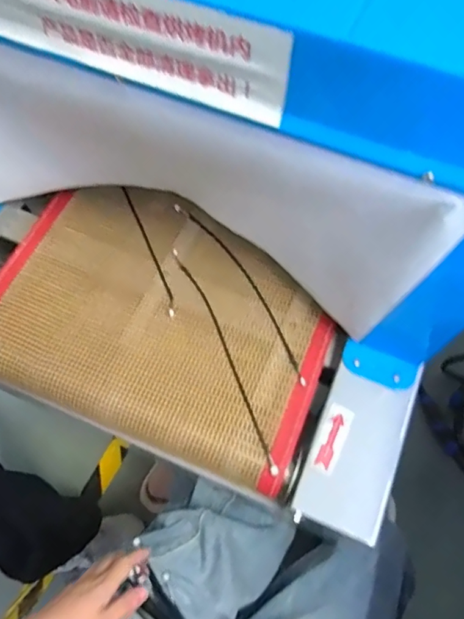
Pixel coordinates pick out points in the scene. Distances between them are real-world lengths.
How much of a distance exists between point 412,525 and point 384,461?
804mm

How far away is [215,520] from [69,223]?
40.0cm

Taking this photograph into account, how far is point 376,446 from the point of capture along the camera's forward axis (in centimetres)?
47.9

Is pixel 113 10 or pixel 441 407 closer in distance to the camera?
pixel 113 10

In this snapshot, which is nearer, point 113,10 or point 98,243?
point 113,10

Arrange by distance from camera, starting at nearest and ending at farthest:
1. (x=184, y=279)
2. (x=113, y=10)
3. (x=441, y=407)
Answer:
(x=113, y=10)
(x=184, y=279)
(x=441, y=407)

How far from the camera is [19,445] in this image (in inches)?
44.47

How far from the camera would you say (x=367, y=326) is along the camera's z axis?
1.573ft

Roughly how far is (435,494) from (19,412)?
99.7 centimetres

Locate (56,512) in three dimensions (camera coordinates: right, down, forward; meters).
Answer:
(-0.280, 0.323, 0.761)

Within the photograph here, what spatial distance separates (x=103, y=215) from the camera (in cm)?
59.8

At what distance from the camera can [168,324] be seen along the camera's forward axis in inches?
21.40

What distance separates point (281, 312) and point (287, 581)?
32.5 centimetres

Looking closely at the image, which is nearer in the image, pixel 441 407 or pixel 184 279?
pixel 184 279

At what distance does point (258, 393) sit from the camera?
515mm

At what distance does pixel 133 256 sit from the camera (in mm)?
583

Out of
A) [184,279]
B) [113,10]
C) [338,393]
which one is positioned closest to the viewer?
[113,10]

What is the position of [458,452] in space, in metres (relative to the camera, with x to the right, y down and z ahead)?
(0.515, 0.324, 1.088)

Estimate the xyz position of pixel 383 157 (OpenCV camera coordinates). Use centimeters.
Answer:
(9.6, -9.7, 30.4)

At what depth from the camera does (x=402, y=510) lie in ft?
3.808

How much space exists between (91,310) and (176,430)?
16.9 cm

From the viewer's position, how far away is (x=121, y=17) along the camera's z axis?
288 mm

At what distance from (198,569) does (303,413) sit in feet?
0.737
